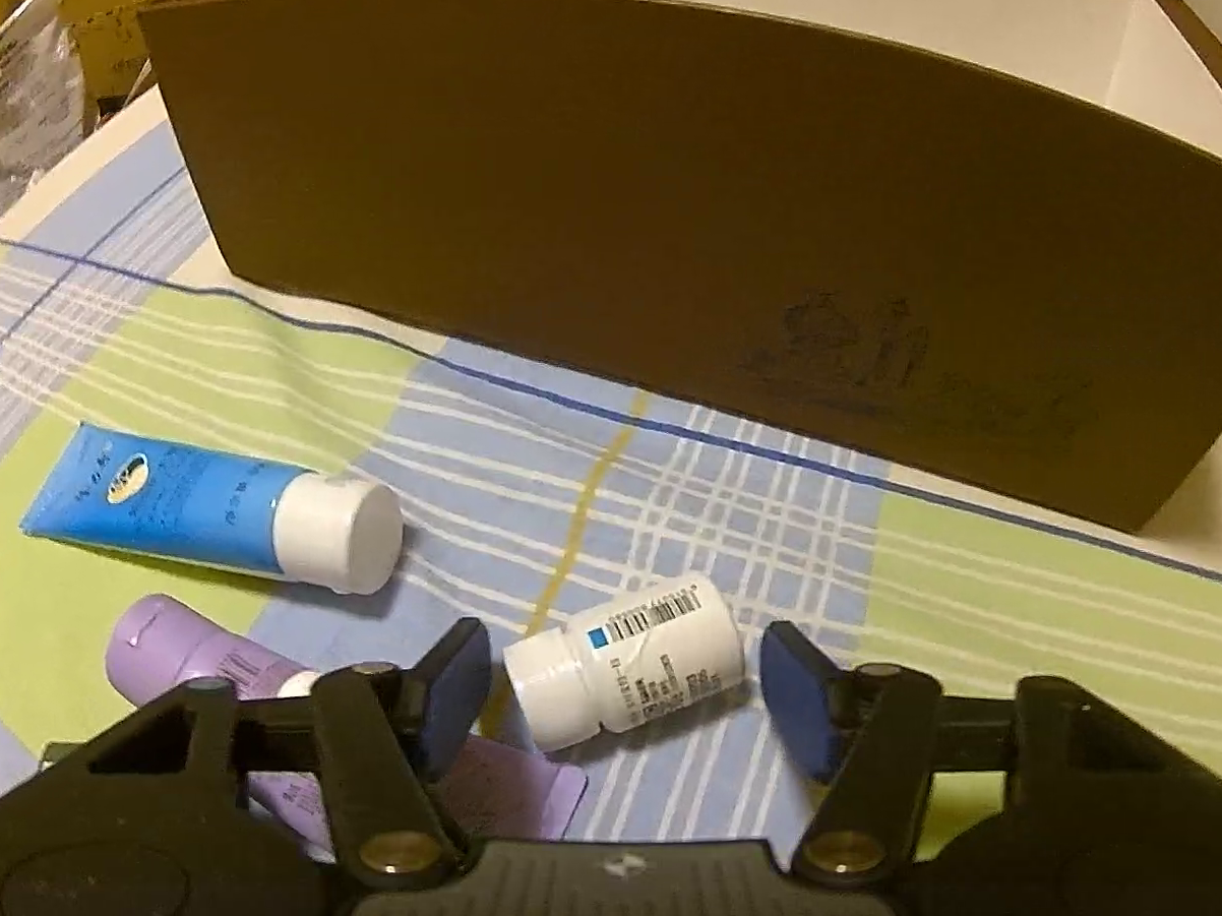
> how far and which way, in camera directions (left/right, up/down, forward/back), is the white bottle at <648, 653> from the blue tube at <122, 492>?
Right: 151 millimetres, down: 28 millimetres and back: 40 millimetres
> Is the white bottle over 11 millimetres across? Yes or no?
Yes
